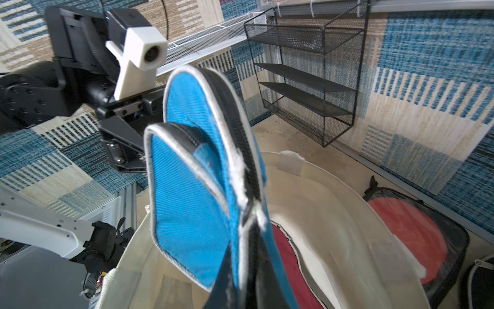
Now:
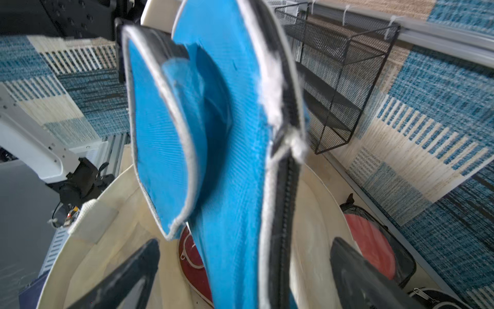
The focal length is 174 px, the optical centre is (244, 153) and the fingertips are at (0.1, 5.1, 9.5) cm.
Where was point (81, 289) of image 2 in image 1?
out of view
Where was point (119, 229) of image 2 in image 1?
[146, 290]
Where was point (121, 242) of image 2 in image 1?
[152, 302]
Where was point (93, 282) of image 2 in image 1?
out of view
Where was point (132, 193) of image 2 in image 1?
[150, 249]
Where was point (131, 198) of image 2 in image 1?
[150, 254]
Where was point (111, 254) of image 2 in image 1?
out of view
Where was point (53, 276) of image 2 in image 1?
out of view
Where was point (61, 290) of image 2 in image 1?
out of view
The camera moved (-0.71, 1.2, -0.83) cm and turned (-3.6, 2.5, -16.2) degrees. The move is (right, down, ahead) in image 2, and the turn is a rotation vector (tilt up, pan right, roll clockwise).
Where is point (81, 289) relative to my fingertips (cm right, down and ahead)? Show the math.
Same point in image 1: out of view, so can't triangulate
Estimated depth ≈ 18.4 cm
Right of the camera ≈ -17.3 cm
Down from the camera ≈ 13.5 cm
Offset = (right, down, depth) − fingertips = (-17.3, 13.5, 18.4) − (0.1, 5.1, 9.5) = (-17.4, 8.4, 8.9) cm
If I closed now, would that point be between the fingertips? no
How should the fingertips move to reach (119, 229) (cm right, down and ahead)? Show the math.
Same point in image 1: (146, 290)
Lens distortion: small, but non-square pixels can throw off triangulation
Estimated depth ≈ 23.1 cm
Right of the camera ≈ -16.7 cm
Down from the camera ≈ 9.5 cm
Offset = (right, down, depth) − fingertips = (-16.7, 9.5, 23.1) − (0.1, 5.1, 9.5) = (-16.8, 4.4, 13.6) cm
If I closed now, would that point be between the fingertips? no
